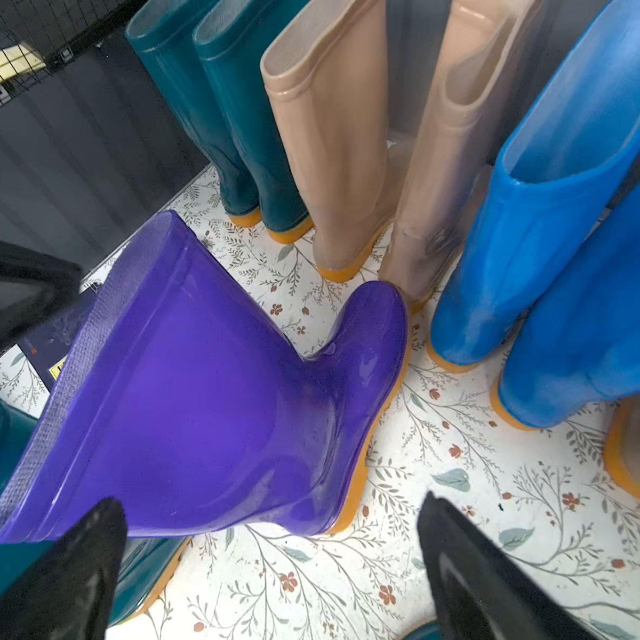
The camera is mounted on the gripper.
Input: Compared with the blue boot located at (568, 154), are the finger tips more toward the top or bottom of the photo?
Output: bottom
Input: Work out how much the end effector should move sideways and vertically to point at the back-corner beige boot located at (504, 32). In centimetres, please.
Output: right 14.1 and up 13.5
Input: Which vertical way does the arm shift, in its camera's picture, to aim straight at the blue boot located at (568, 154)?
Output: up
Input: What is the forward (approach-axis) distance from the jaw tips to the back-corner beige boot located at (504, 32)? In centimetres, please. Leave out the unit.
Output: 21.4
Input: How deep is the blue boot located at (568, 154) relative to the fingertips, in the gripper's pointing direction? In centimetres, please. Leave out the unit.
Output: 12.7
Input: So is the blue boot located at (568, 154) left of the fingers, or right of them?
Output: right
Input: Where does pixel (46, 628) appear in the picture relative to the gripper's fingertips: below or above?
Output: below
